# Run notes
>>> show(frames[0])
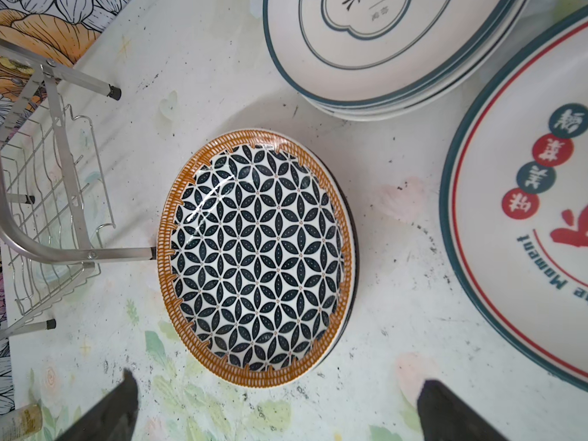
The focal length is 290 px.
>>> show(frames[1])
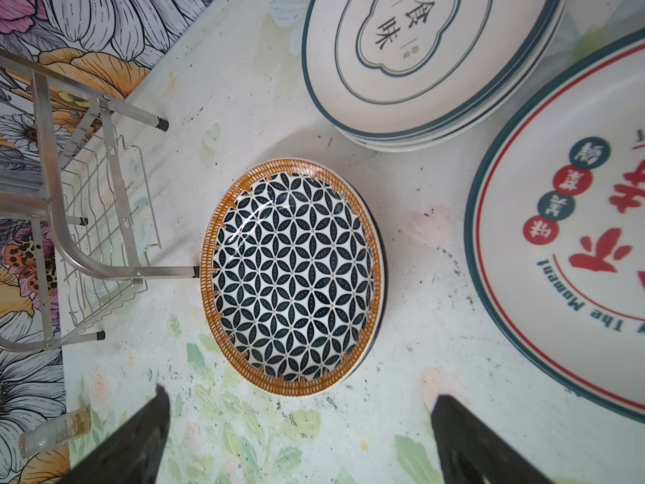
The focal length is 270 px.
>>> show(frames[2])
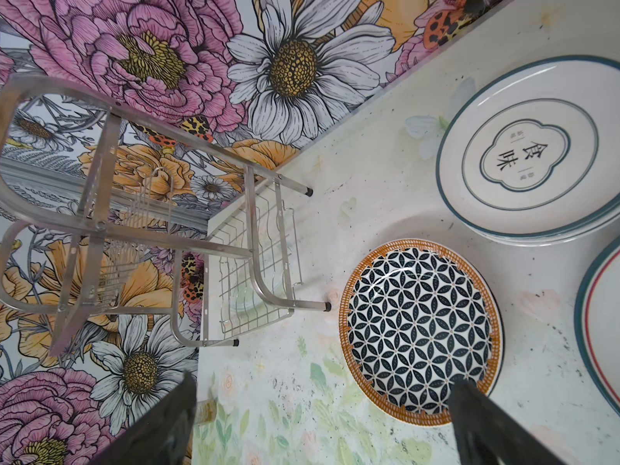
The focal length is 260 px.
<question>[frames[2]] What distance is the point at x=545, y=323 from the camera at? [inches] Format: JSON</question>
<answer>{"result_in": 9.9}</answer>
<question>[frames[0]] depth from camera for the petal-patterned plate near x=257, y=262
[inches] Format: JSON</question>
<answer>{"result_in": 10.8}</answer>
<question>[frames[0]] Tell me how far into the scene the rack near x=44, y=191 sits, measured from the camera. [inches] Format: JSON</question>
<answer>{"result_in": 20.2}</answer>
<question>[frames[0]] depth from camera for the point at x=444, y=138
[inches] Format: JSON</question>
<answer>{"result_in": 8.7}</answer>
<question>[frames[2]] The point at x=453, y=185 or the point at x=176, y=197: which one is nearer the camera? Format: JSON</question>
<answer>{"result": "point at x=453, y=185"}</answer>
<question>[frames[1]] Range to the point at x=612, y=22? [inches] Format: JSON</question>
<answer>{"result_in": 7.7}</answer>
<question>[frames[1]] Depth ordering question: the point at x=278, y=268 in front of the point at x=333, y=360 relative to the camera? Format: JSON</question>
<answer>{"result": false}</answer>
